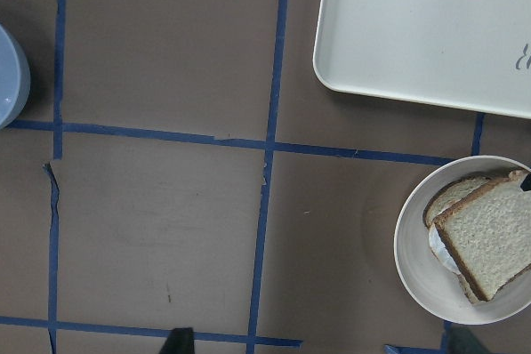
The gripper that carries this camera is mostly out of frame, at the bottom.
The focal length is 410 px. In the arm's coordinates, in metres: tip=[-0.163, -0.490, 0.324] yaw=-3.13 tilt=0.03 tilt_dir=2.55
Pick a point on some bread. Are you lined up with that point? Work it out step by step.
Bread: at (494, 233)
Going straight down, the gripper lands at: (287, 204)
Gap right in the image ≈ 0.231 m
Gap up in the image ≈ -0.031 m
Image right, in the arm's axes = (cos(yaw), sin(yaw)) = (cos(-3.13), sin(-3.13)) = (-1.000, -0.012)
Image up, in the arm's axes = (-sin(yaw), cos(yaw)) = (0.012, -1.000)
Move = gap right × image right + gap up × image up = 0.231 × (-1.000, -0.012) + (-0.031) × (0.012, -1.000) = (-0.231, 0.028) m
New position = tip + move = (-0.163, -0.490) + (-0.231, 0.028) = (-0.394, -0.462) m
Length of the move = √((-0.231)² + 0.028²) = 0.233 m
Lined up (within 0.02 m)? 0.233 ≥ 0.02, so no
